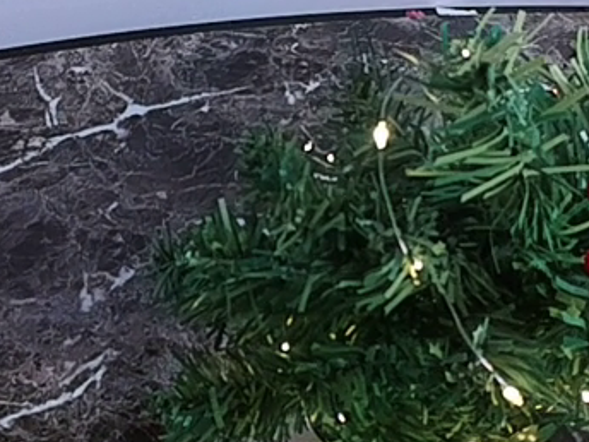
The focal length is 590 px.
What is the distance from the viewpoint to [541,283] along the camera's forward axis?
0.455 feet

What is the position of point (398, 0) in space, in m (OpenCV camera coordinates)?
(0.121, -0.257, 0.649)

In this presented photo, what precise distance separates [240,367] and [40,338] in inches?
7.57

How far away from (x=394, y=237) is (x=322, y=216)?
0.023m

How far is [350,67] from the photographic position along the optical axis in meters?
0.545

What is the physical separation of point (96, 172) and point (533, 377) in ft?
1.162

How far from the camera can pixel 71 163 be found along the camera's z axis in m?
0.411

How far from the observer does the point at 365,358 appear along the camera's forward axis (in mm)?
168

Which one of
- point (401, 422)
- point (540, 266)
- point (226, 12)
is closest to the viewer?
point (540, 266)

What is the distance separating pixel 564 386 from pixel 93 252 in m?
0.317

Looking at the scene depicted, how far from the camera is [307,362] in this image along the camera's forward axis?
0.176 meters

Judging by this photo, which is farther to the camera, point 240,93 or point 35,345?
point 240,93

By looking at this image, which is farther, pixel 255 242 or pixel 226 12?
pixel 226 12

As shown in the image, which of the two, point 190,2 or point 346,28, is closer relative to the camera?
point 190,2

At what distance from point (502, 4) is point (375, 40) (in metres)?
0.275

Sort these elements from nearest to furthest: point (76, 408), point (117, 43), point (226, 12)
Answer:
1. point (76, 408)
2. point (117, 43)
3. point (226, 12)

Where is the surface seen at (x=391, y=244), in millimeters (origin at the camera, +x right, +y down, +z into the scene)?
(24, 6, 147)

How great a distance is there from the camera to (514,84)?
12.7cm

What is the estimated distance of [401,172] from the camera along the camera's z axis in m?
0.141

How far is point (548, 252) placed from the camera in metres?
0.135

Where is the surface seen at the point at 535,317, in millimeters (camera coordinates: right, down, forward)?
(61, 26, 140)

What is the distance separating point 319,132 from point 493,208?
0.362 metres

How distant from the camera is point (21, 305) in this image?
1.126ft
